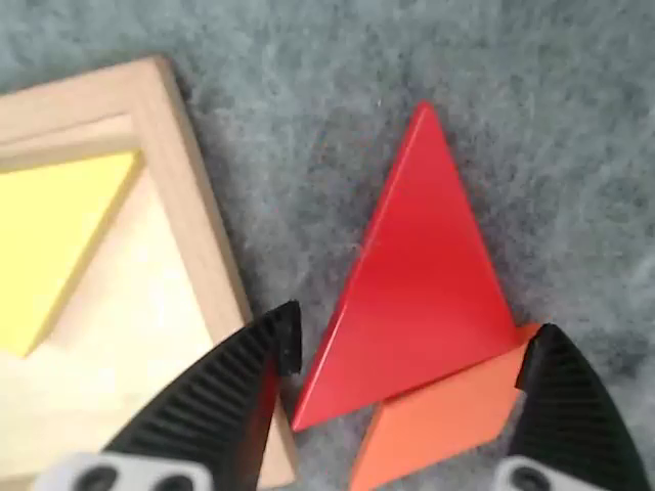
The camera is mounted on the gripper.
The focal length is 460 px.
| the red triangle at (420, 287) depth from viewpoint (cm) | 11.5 |
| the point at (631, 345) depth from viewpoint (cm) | 13.1 |
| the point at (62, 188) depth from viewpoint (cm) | 11.2 |
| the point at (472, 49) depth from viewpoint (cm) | 10.6 |
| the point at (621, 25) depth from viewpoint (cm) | 10.2 |
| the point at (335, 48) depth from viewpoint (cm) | 10.7 |
